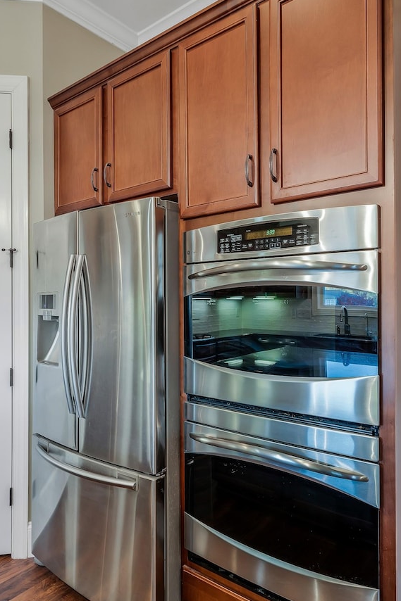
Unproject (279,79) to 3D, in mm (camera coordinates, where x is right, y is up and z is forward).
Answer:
(272, 760, 1500)

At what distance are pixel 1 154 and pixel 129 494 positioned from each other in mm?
1872

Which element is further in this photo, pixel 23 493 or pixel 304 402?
pixel 23 493

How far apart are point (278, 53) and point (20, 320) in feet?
5.99

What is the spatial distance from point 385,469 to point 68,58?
2.64m

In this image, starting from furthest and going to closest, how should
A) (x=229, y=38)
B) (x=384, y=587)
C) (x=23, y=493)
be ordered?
(x=23, y=493) → (x=229, y=38) → (x=384, y=587)

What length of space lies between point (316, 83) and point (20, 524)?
2527 mm

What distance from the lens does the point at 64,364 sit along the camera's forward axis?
1.95 m

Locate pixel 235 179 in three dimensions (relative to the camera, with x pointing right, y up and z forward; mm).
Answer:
(132, 454, 1628)

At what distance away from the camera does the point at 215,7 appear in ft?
5.44

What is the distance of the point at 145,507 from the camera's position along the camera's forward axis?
171 cm

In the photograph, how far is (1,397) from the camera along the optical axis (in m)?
2.38

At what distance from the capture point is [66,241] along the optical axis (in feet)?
6.58

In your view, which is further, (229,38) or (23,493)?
(23,493)

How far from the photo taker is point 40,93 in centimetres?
242

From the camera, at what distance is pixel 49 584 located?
2102mm

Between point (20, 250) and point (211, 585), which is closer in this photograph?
point (211, 585)

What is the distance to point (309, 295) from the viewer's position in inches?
55.8

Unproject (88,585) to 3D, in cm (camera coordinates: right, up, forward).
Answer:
(-49, -124, 189)

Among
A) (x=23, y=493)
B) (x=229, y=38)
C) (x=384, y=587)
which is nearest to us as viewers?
(x=384, y=587)

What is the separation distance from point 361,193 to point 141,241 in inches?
32.8

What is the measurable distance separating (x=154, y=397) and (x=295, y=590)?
2.69ft

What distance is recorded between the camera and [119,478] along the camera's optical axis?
5.84ft
